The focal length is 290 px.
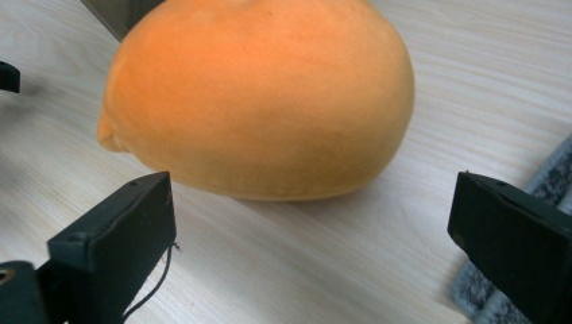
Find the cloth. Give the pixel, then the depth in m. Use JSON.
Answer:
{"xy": [544, 178], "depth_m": 0.152}

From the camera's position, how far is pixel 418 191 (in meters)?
0.17

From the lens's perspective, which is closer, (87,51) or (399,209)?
(399,209)

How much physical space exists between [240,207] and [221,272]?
0.128 ft

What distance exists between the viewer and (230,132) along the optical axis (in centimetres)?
10.2

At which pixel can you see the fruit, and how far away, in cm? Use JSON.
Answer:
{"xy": [261, 95], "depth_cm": 9.8}

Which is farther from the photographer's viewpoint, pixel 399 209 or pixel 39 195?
pixel 39 195

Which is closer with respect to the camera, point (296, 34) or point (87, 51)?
point (296, 34)

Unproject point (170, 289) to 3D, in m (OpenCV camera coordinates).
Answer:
(-0.065, 0.073, 0.166)

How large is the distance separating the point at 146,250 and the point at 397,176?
0.490 feet

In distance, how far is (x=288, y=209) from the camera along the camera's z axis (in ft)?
0.59

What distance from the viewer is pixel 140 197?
7.1 cm

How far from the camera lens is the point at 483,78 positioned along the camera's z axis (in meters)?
0.20

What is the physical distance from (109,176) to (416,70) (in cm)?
23.4

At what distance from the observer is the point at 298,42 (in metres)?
0.10

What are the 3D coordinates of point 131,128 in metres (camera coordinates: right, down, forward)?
(-0.062, -0.013, 0.117)

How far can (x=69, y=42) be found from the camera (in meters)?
0.29

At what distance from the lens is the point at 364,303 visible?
0.494 feet

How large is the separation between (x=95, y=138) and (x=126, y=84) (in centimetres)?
14.0
